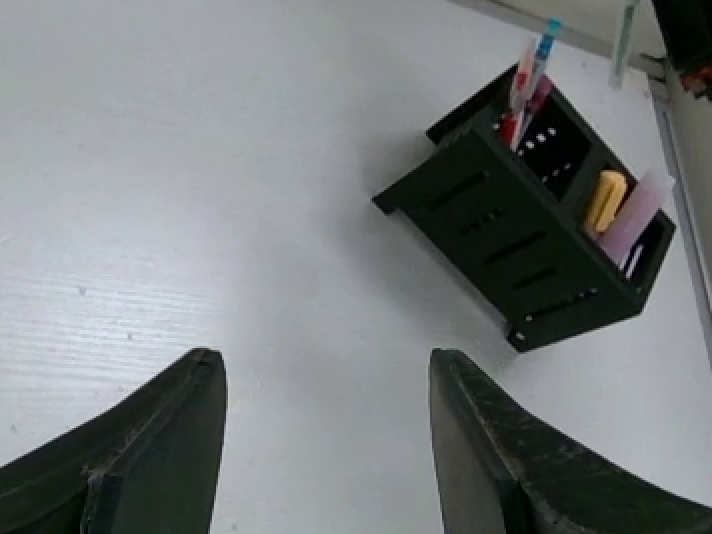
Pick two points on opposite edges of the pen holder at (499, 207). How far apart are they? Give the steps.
Physical size ≈ 14.8 cm
Opposite edges: (473, 281), (609, 148)
Size in the image = √((609 - 473)² + (281 - 148)²) = 190 px
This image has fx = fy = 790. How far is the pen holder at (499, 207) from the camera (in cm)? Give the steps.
Depth = focal length · physical size / size in the image = 790 · 14.8 / 190 = 61.5 cm
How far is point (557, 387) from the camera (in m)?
0.688
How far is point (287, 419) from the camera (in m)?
0.540
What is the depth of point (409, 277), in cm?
63.6
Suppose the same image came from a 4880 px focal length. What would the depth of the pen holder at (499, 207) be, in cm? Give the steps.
Depth = focal length · physical size / size in the image = 4880 · 14.8 / 190 = 380.1 cm
